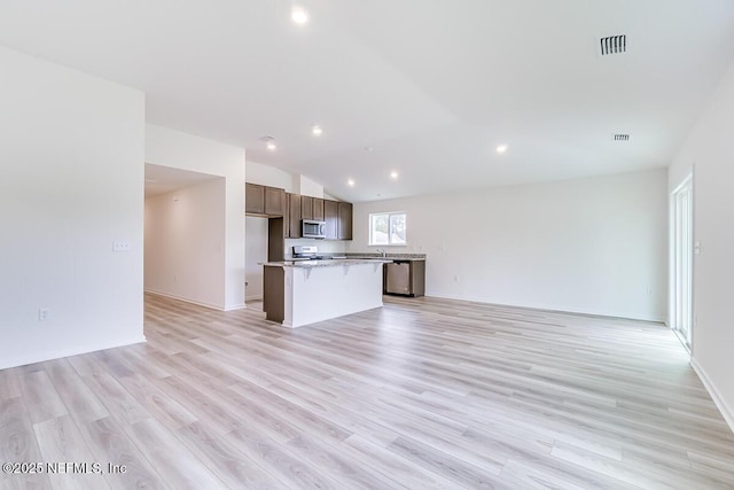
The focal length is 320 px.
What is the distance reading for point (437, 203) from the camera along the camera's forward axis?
735 cm

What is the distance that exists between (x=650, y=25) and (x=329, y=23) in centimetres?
225

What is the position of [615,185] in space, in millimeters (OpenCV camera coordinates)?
(4089, -982, 5336)

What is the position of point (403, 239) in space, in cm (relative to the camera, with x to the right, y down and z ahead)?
(90, -14, 803)

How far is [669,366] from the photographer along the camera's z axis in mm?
3105

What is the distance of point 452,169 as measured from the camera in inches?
238

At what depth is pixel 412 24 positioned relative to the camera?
8.28ft

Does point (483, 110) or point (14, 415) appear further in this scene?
point (483, 110)

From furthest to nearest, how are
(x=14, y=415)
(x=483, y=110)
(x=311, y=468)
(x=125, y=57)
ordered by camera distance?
1. (x=483, y=110)
2. (x=125, y=57)
3. (x=14, y=415)
4. (x=311, y=468)

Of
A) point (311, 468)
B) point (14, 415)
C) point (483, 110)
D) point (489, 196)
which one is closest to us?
point (311, 468)

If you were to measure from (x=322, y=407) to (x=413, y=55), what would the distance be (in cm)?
303

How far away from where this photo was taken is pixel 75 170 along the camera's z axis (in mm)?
3318

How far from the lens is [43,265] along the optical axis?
3.14m

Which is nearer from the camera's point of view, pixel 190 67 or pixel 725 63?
pixel 725 63

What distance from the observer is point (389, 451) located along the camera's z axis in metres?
1.78

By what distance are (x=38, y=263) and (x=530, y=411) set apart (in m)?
4.48

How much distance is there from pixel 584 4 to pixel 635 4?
0.92 ft

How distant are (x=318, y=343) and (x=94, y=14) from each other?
3594mm

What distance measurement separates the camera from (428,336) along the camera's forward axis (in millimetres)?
4086

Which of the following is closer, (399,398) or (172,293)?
(399,398)

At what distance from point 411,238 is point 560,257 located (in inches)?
124

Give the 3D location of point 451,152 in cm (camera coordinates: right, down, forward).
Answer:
(141, -155, 541)

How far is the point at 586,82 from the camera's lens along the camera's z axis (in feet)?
9.31
